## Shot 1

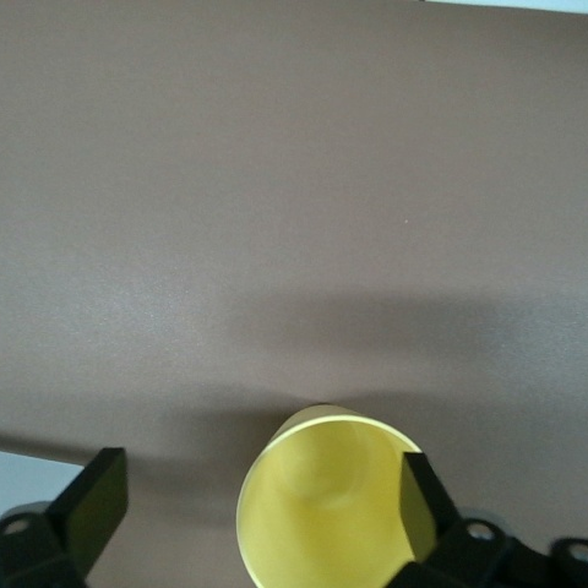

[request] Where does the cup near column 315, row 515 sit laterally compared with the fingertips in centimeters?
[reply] The off-center distance of the cup near column 315, row 515 from the gripper centerline is 2.1cm to the right.
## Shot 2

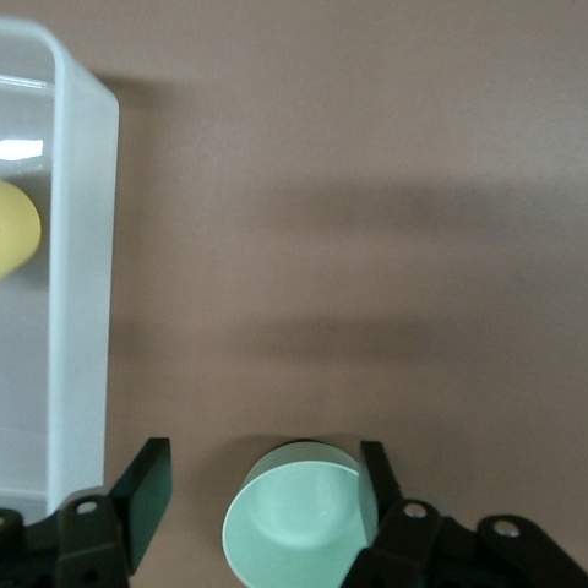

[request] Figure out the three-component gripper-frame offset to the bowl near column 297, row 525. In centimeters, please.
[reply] Seen from the gripper's frame, the fingertips reach the bowl near column 297, row 525 by moving 1.3cm to the right, 13.4cm down and 19.7cm forward.
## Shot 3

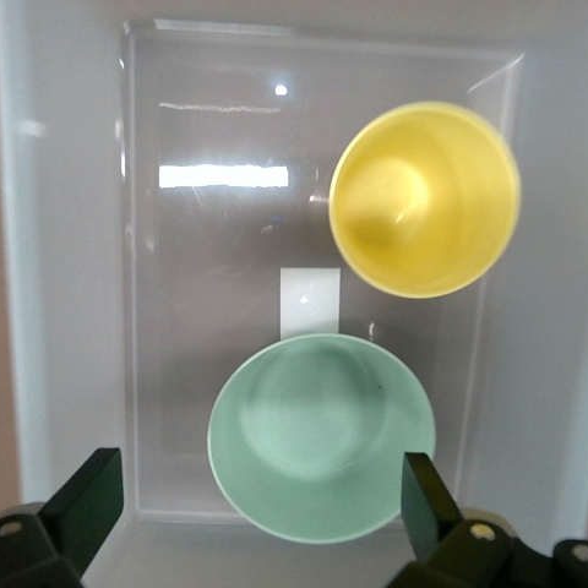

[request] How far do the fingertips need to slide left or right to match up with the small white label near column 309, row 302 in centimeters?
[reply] Measured left/right from the fingertips, the small white label near column 309, row 302 sits 1.9cm to the right.
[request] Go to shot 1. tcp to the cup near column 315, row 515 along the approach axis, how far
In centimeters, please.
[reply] Counting only the direction the gripper points, the cup near column 315, row 515 is ahead of the jaw tips by 6.9cm.
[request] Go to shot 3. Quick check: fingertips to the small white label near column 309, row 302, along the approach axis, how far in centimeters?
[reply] The along-axis distance from the fingertips to the small white label near column 309, row 302 works out to 12.7cm.
